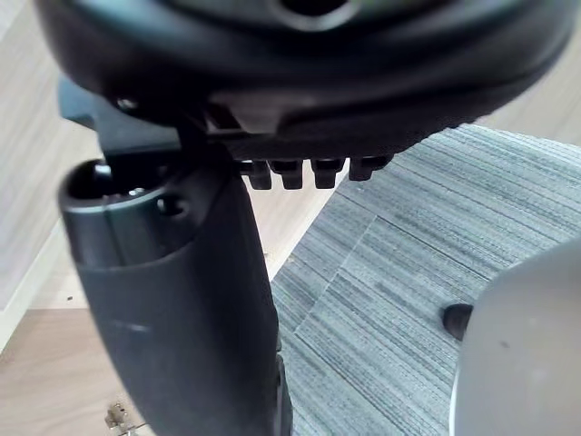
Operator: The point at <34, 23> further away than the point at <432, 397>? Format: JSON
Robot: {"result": false}
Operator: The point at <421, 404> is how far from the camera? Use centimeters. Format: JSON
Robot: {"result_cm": 49.5}
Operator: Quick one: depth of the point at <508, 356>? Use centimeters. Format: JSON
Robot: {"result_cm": 9.1}
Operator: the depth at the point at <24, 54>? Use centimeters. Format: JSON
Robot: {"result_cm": 24.2}
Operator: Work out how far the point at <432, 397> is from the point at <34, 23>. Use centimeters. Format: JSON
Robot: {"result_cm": 73.5}
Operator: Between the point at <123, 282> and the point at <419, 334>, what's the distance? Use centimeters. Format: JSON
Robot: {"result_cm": 57.5}
